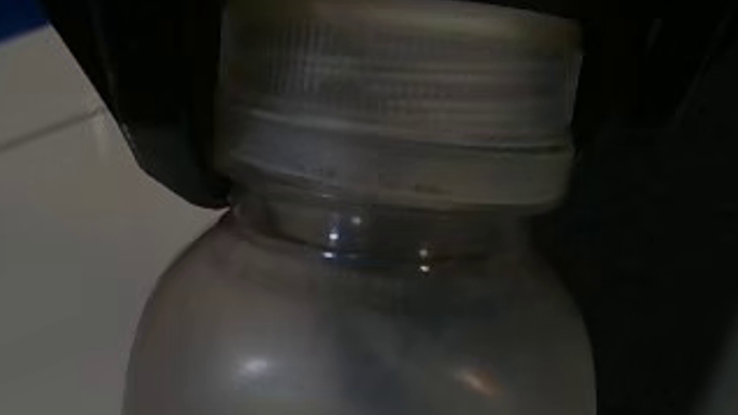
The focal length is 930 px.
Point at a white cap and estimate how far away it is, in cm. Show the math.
Position in the image: (414, 103)
Opposite edges: (221, 84), (570, 116)
Size in pixels = sqrt((570 - 221)^2 + (116 - 84)^2) = 350 px
Actual size ≈ 3.2 cm
Distance from the camera = focal length * actual size / size in pixels = 930 * 3.2 / 350 = 8.5 cm
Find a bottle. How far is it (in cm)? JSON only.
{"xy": [404, 184], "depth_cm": 8.2}
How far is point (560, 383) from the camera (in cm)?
9.9
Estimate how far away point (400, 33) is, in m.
0.078
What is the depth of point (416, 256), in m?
0.086
